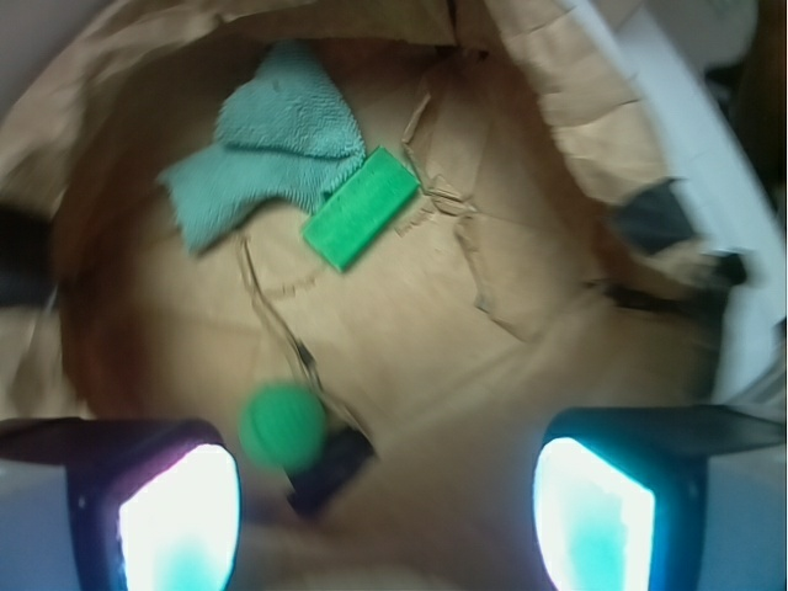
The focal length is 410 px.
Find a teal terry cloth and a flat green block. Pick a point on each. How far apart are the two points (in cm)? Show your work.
Teal terry cloth: at (265, 140), depth ≈ 18.9 cm
Flat green block: at (360, 207), depth ≈ 20.4 cm
Gap across the image ≈ 5.2 cm
Depth gap = 20.4 - 18.9 = 1.5 cm
Total distance = sqrt(gap across the image^2 + depth gap^2) = sqrt(5.2^2 + 1.5^2) = 5.4 cm
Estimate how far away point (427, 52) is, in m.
0.207
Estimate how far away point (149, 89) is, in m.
0.161
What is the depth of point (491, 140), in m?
0.213
